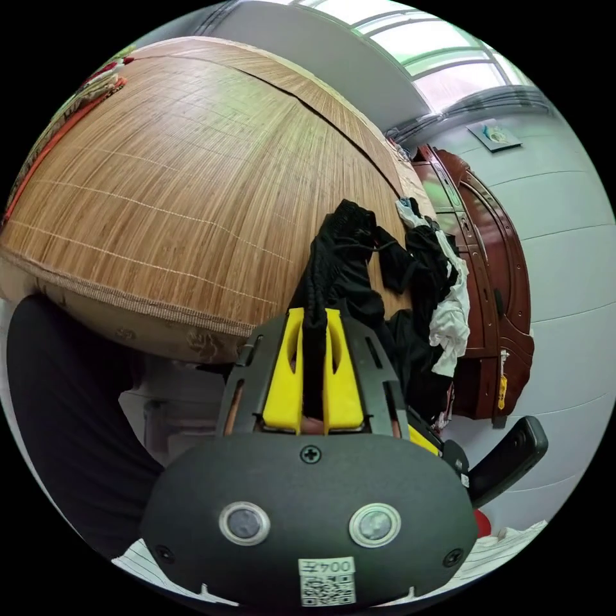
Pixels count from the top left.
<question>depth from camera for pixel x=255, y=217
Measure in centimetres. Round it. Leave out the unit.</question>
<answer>40</answer>
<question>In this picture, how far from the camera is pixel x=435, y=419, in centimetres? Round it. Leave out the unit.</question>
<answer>111</answer>
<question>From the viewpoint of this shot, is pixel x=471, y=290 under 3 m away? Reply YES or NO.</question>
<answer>YES.</answer>
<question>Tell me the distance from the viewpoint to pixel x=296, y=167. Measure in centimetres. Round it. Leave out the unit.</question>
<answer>52</answer>
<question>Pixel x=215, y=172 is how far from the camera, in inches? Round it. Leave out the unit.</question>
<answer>13</answer>
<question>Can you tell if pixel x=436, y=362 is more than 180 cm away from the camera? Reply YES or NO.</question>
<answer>NO.</answer>
